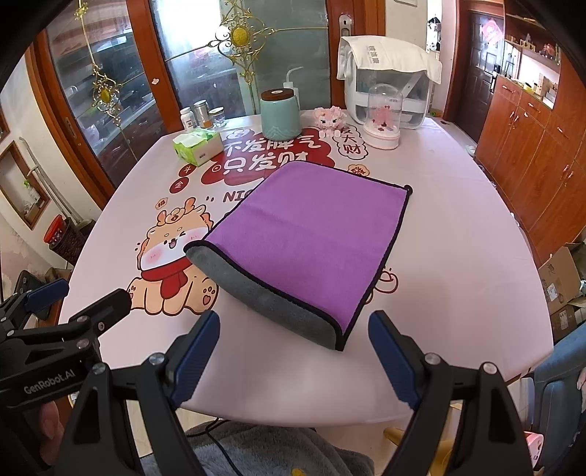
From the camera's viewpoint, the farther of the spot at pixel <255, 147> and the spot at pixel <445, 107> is the spot at pixel <445, 107>.
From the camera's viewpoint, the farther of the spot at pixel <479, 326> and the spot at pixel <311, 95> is the spot at pixel <311, 95>.
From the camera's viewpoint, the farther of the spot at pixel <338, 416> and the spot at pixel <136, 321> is the spot at pixel <136, 321>.
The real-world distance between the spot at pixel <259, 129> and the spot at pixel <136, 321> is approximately 62.7 cm.
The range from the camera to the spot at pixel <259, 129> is 63.2 cm.
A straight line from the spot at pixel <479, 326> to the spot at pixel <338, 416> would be 25.4 cm long.
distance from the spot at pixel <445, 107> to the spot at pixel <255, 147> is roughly 325.1 cm
